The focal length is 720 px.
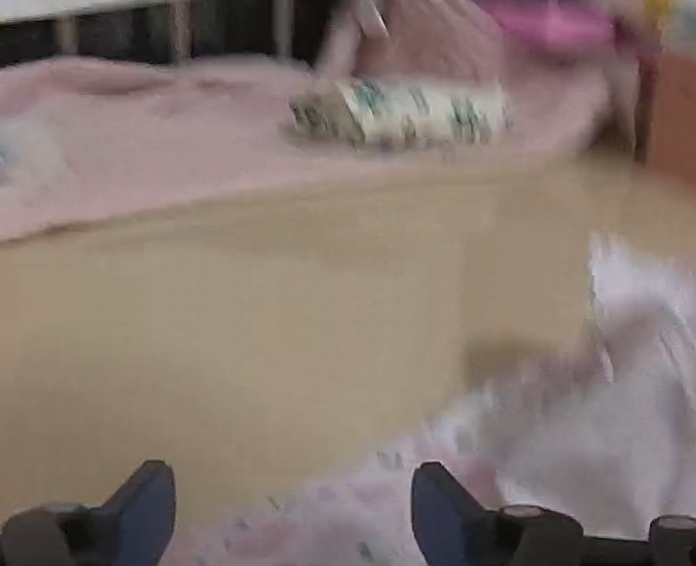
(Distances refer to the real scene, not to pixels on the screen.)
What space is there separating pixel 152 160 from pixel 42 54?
0.27 m

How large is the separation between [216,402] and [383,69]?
61.0cm

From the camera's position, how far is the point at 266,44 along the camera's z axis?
0.82 m

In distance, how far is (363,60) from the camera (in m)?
0.81

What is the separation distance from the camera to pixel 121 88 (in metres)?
0.68

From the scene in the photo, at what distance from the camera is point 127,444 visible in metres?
0.26

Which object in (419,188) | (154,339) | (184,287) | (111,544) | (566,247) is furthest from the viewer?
(419,188)

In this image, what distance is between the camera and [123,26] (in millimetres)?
723

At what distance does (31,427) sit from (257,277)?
0.17 m

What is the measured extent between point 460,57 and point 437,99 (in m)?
0.21

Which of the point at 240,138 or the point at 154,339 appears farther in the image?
the point at 240,138

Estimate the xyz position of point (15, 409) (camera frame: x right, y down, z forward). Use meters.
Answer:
(-0.137, 0.052, 0.269)

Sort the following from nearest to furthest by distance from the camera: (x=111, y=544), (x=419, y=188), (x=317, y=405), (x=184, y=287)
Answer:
1. (x=111, y=544)
2. (x=317, y=405)
3. (x=184, y=287)
4. (x=419, y=188)

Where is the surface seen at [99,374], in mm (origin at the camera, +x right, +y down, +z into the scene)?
(-108, 40, 297)

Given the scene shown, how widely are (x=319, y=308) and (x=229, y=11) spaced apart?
1.783ft

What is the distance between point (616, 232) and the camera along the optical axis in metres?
0.49

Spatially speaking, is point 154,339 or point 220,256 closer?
point 154,339

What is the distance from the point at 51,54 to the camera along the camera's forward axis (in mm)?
694

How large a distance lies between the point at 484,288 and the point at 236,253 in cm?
14.7

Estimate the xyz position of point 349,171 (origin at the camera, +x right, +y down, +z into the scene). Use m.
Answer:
(0.002, -0.086, 0.546)

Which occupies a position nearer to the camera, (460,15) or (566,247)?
(566,247)

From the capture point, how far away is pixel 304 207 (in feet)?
1.63

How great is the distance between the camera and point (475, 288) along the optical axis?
39.2 cm
